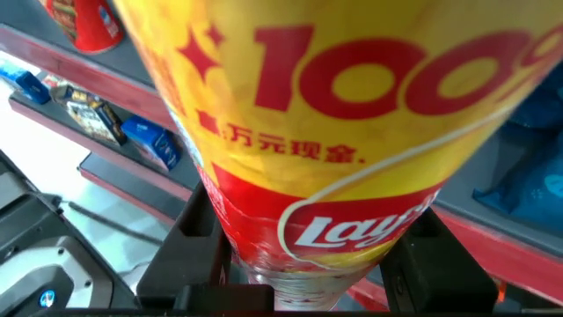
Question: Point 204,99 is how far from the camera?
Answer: 4.4 centimeters

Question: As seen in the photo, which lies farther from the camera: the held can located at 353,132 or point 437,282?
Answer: point 437,282

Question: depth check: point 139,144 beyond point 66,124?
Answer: nope

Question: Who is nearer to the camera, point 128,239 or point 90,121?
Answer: point 90,121

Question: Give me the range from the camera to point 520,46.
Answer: 3.6 centimeters

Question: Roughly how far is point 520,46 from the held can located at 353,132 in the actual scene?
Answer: 2.3 centimeters

